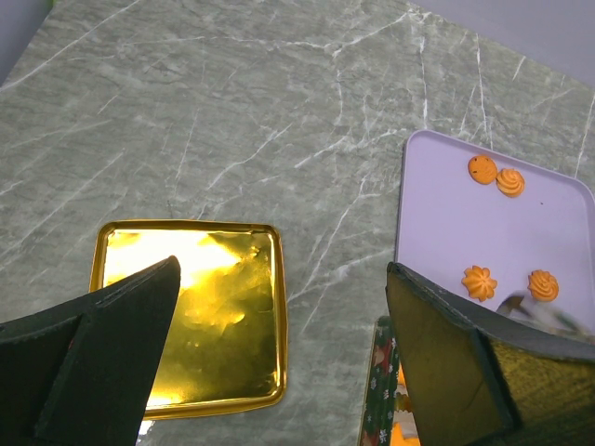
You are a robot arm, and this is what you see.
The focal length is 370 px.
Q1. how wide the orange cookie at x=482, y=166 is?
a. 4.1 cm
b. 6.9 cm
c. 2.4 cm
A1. a. 4.1 cm

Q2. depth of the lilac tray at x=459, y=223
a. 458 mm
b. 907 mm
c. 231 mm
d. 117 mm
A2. a. 458 mm

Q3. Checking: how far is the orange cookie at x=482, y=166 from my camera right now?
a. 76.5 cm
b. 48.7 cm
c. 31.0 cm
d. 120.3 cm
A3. b. 48.7 cm

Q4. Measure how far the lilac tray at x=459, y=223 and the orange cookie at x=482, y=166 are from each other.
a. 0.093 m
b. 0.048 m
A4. a. 0.093 m

